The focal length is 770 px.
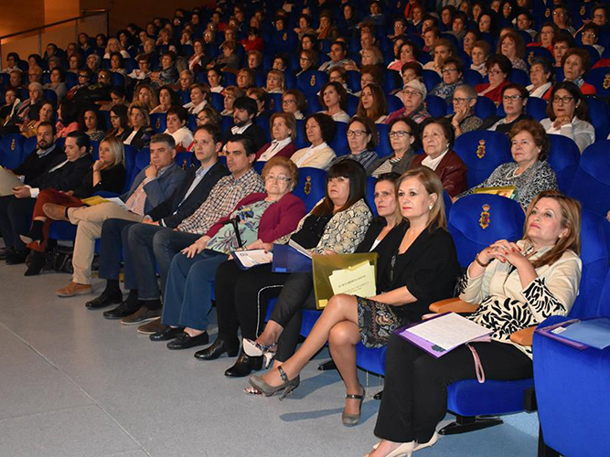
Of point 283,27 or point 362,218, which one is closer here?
point 362,218

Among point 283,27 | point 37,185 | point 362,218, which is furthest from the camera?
point 283,27

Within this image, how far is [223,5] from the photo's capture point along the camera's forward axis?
12795mm

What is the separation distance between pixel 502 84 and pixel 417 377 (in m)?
3.81

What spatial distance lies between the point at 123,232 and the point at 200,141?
73 cm

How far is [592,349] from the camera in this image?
2.11 metres

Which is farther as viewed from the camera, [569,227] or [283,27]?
[283,27]

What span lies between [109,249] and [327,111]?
219cm

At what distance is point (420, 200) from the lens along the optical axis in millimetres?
3072

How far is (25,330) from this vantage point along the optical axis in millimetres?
4125

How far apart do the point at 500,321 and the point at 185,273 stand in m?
1.94

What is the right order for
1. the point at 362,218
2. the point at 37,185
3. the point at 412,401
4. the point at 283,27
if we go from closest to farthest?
the point at 412,401
the point at 362,218
the point at 37,185
the point at 283,27

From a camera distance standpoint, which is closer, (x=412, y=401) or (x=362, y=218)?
(x=412, y=401)

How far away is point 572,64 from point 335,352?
3.56 m

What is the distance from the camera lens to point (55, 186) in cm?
601

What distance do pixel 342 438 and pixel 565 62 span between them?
3.81m

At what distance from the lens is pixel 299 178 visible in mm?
4340

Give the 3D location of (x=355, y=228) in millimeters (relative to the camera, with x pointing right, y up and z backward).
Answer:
(229, 2, -3521)

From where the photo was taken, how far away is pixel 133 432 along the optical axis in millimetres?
2833

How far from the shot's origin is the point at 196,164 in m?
5.69

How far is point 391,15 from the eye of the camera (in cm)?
1001

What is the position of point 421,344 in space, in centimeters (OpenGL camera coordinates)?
(37, -37, -249)

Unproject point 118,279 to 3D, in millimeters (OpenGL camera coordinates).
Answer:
(-1135, -309, -4683)
